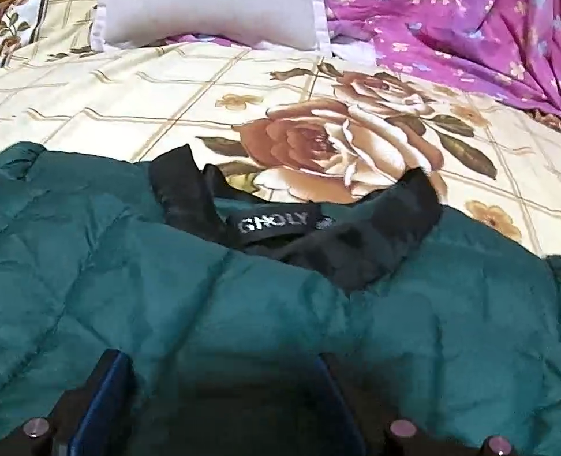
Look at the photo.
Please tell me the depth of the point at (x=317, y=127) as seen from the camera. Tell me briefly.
About 304 mm from the camera.
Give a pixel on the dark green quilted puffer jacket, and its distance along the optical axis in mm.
(x=233, y=310), 113 mm
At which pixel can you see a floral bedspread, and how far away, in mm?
(x=175, y=103), 326 mm
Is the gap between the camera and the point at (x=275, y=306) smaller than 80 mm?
No.
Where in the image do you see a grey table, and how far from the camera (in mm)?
I don't see any grey table in this image.
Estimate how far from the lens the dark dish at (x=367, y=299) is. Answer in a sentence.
I'd need a view that shows the dark dish, and this one doesn't.
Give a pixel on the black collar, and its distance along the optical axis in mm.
(x=290, y=223), 175 mm
